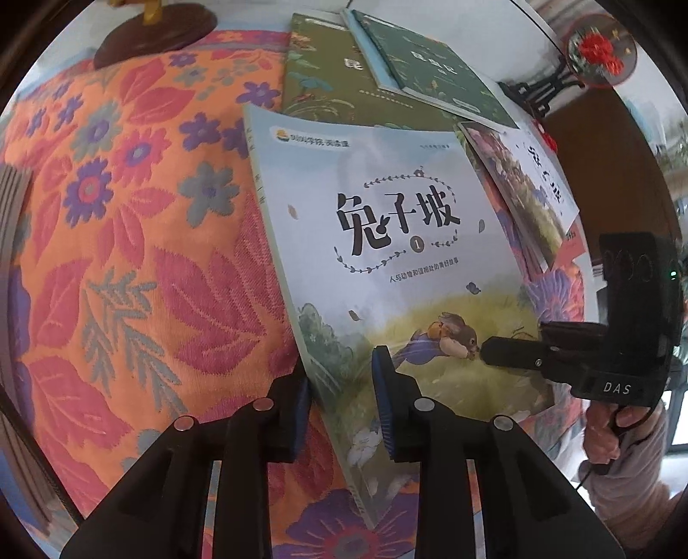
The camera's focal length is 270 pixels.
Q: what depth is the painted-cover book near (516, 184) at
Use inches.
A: 8.4
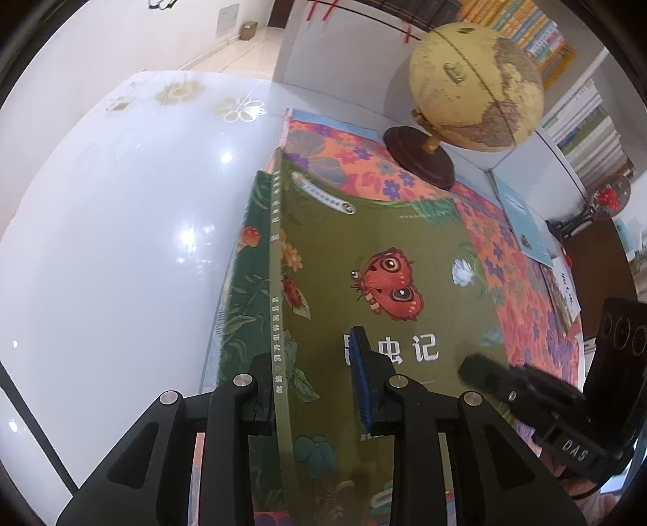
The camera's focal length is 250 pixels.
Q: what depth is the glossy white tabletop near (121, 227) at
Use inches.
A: 6.8
